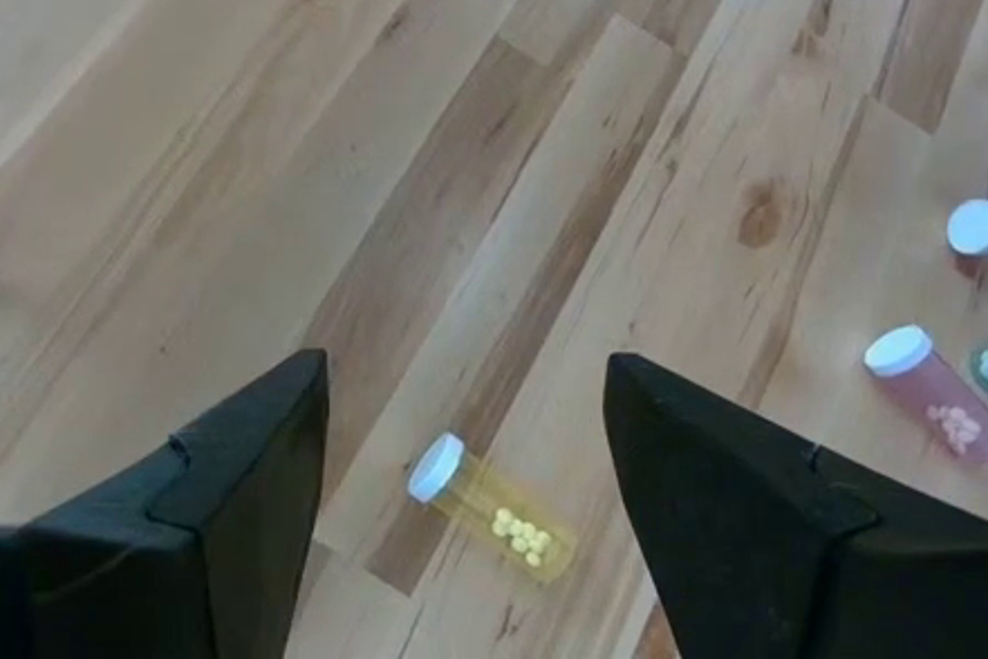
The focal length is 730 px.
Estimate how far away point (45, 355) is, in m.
0.270
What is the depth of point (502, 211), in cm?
31.8
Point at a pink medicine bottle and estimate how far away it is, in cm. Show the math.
Position in the image: (915, 375)
Opposite edges: (920, 421), (964, 382)
Size in the image = √((964 - 920)² + (421 - 382)²) = 59 px
Actual size ≈ 2.5 cm
Depth = focal length × actual size / size in the image = 730 × 2.5 / 59 = 30.9 cm
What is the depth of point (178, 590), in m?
0.051
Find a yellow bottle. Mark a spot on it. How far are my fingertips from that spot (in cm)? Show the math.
Where the fingertips would meet: pixel (481, 388), depth ≈ 11.0 cm
Yellow bottle: pixel (458, 483), depth ≈ 28.5 cm
Ahead = object depth - fingertip depth = 28.5 - 11.0 = 17.5 cm
Right of the fingertips ≈ 0.7 cm
Down from the fingertips ≈ 6.8 cm
Straight-line distance = √(ahead² + right² + down²) = √(17.5² + 0.7² + 6.8²) = 18.8 cm
